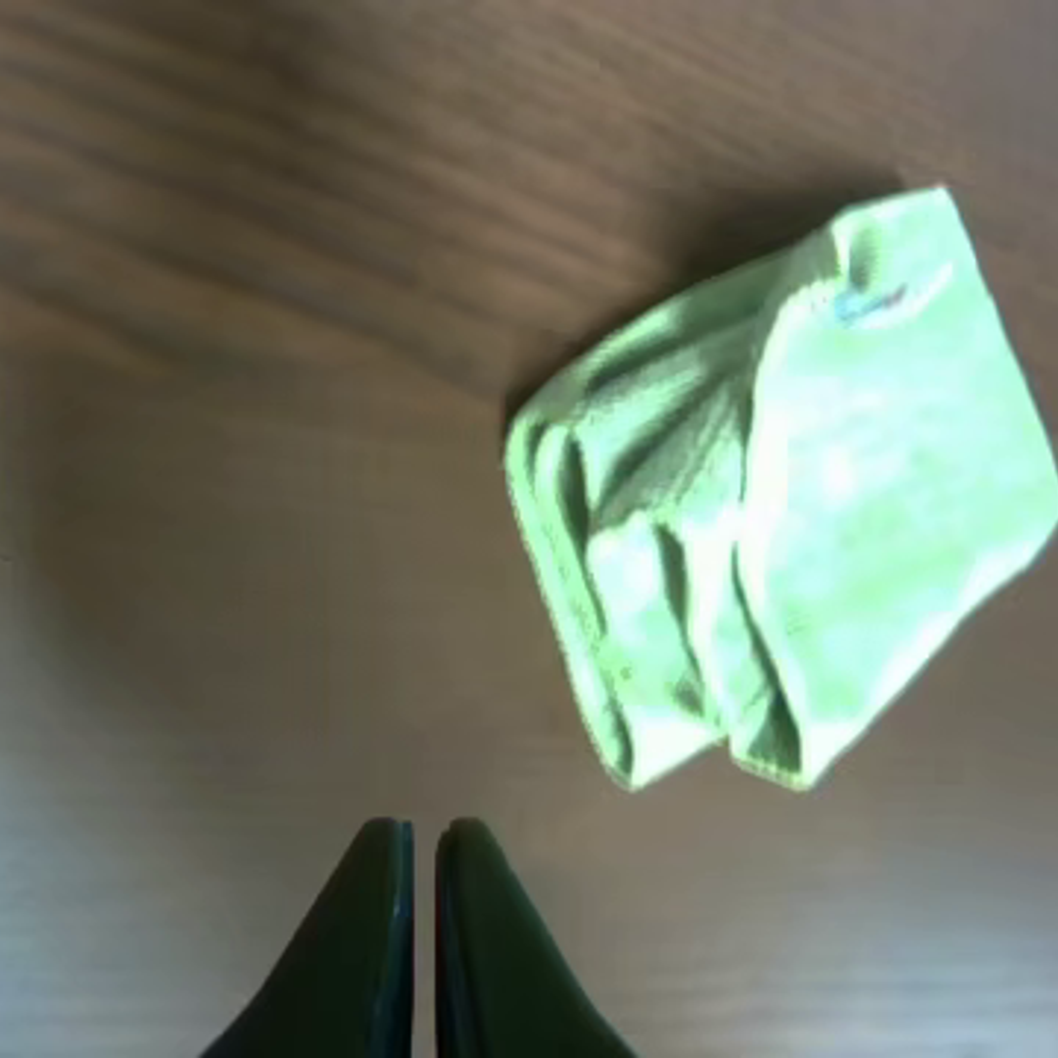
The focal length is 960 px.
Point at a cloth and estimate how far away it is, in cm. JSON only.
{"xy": [786, 489], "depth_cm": 21.8}
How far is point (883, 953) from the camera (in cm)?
29.4
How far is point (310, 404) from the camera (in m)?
0.22
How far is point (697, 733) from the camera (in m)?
0.24
